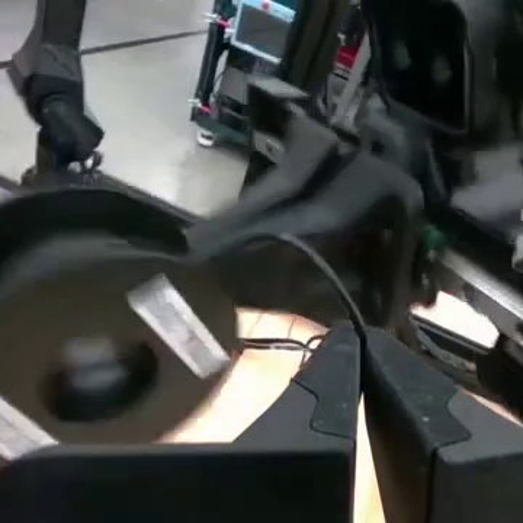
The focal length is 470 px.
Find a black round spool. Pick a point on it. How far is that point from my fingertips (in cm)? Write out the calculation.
Where the fingertips would meet: at (361, 344), depth: about 10.9 cm
Black round spool: at (31, 276), depth: about 10.5 cm
Ahead = object depth - fingertip depth = 10.5 - 10.9 = -0.4 cm
Right of the fingertips: about -7.4 cm
Down from the fingertips: about -1.6 cm
Straight-line distance = sqrt(ahead^2 + right^2 + down^2) = sqrt((-0.4)^2 + (-7.4)^2 + (-1.6)^2) = 7.6 cm
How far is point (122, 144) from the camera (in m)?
2.225
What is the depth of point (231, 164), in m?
2.442
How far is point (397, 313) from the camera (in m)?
0.155
